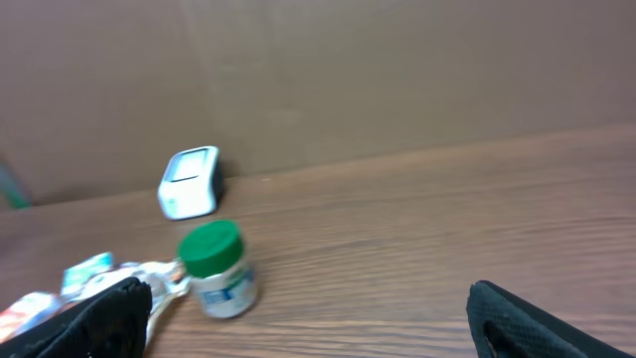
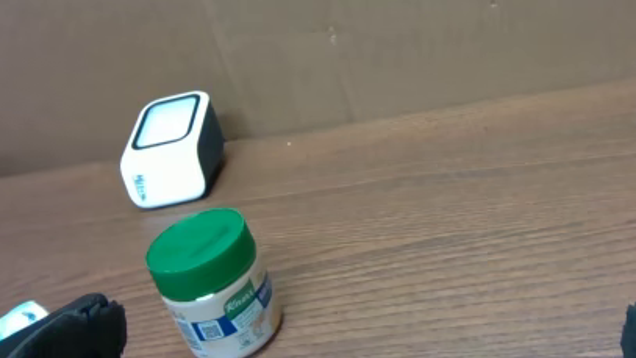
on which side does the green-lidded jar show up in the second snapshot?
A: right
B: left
B: left
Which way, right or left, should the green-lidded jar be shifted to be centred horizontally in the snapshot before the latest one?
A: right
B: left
A: right
